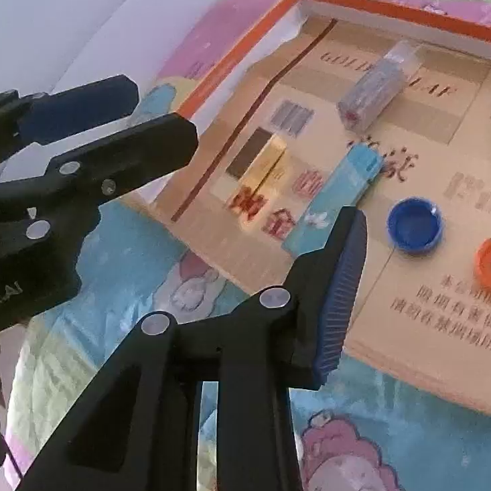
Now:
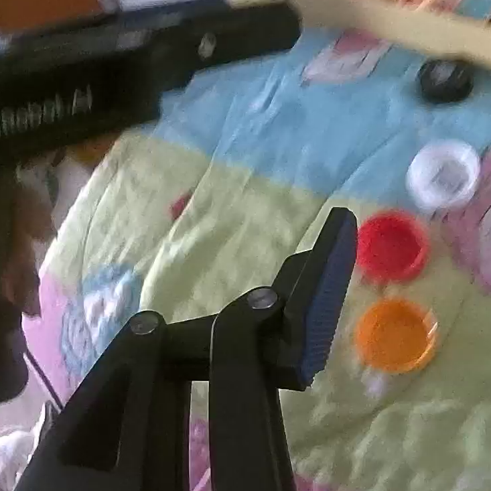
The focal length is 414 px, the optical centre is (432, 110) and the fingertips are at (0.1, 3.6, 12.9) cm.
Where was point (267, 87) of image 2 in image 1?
[129, 310]
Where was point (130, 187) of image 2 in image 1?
[51, 382]
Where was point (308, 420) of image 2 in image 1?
out of view
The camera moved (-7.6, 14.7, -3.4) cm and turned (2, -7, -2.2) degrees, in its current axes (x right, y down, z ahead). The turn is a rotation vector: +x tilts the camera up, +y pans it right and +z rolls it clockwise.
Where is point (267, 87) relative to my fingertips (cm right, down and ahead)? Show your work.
In image 1: (129, 310)
Lens distortion: too large to triangulate
Estimated depth ≈ 25.1 cm
Right of the camera ≈ -10.6 cm
Down from the camera ≈ -1.5 cm
From the fingertips = (right, down, depth) - fingertips = (-10.6, -1.5, 25.1) - (0.1, 3.6, 12.9) = (-10.7, -5.1, 12.2) cm
Between the fingers? no
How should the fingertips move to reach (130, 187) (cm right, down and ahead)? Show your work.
In image 1: (51, 382)
Lens distortion: too large to triangulate
Estimated depth ≈ 21.2 cm
Right of the camera ≈ -19.6 cm
Down from the camera ≈ 5.0 cm
From the fingertips = (right, down, depth) - fingertips = (-19.6, 5.0, 21.2) - (0.1, 3.6, 12.9) = (-19.7, 1.4, 8.3) cm
Between the fingers? no
